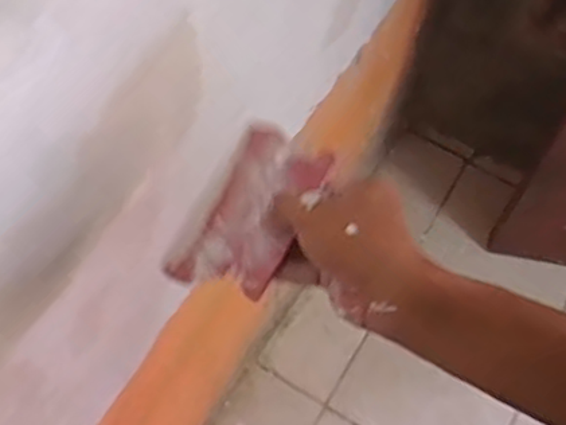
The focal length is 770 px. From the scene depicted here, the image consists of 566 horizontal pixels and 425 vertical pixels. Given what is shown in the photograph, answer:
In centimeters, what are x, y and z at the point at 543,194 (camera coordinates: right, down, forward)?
(47.4, -3.3, 140.7)

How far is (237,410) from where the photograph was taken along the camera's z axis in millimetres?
1408

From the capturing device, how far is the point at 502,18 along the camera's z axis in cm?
143.6

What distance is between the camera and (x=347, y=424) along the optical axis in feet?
4.67

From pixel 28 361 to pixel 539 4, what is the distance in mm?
1119

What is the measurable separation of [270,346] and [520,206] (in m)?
0.54

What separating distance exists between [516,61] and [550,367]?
47.65 inches

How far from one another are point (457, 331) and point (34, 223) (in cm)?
25.4

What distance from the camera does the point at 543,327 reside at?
0.42m

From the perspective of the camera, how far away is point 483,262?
5.063 ft

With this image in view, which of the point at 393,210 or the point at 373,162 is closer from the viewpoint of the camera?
the point at 393,210

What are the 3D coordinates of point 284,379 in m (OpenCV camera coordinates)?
(0.003, 0.320, 1.473)

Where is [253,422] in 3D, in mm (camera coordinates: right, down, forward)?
(-54, 384, 1406)

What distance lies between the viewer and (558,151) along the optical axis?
1.29 meters

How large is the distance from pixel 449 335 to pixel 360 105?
0.95 meters

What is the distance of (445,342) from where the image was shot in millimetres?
420

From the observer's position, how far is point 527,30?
1.43 metres

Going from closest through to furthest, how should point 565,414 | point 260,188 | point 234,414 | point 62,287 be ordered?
point 565,414 → point 260,188 → point 62,287 → point 234,414

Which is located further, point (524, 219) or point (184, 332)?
point (524, 219)

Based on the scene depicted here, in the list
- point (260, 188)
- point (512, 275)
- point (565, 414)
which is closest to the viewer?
point (565, 414)

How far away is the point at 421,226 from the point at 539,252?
0.24m

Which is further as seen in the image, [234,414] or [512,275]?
[512,275]

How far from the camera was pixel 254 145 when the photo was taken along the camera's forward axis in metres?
0.56
